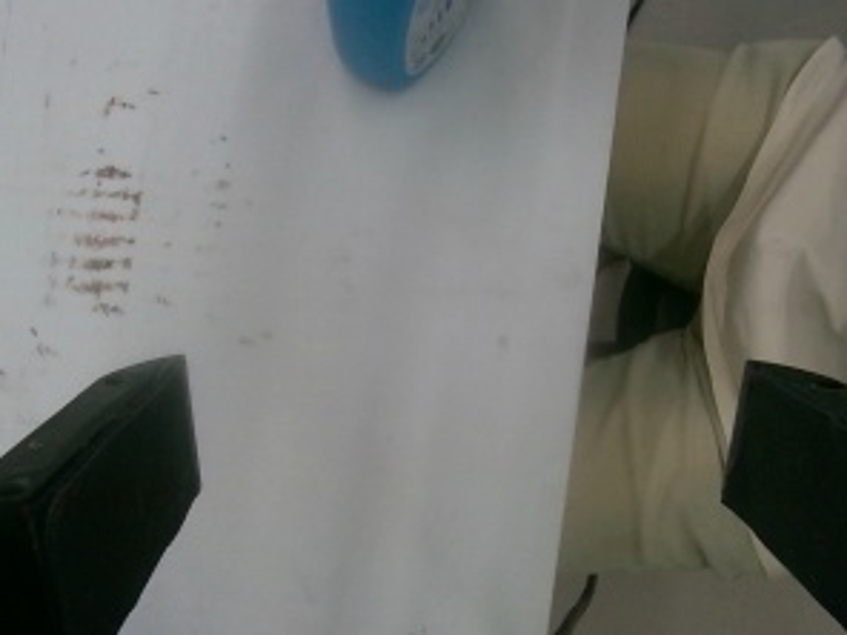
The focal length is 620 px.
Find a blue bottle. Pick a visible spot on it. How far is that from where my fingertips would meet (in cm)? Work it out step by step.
Where the fingertips would meet: pixel (454, 380), depth ≈ 11.2 cm
Blue bottle: pixel (396, 35), depth ≈ 24.5 cm
Forward = object depth - fingertip depth = 24.5 - 11.2 = 13.3 cm
Right of the fingertips ≈ -1.0 cm
Down from the fingertips ≈ -12.9 cm
Straight-line distance = √(forward² + right² + down²) = √(13.3² + (-1.0)² + (-12.9)²) = 18.6 cm
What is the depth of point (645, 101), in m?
0.428
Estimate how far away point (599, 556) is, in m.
0.399
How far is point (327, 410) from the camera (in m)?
0.299
